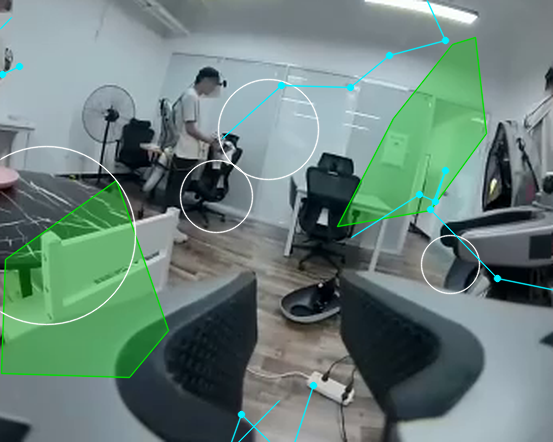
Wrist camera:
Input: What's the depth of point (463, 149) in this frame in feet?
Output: 9.7 ft
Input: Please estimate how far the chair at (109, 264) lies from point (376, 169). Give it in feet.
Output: 10.4 ft
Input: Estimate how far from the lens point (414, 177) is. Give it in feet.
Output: 9.7 ft
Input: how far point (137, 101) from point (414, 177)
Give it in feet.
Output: 14.2 ft
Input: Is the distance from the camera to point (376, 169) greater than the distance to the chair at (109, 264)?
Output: yes
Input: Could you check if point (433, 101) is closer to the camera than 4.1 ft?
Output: no
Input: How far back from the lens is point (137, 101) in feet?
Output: 10.8 ft
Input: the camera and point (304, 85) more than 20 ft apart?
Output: no
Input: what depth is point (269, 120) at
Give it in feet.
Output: 10.4 ft
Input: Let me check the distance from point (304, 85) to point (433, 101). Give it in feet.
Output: 6.1 ft
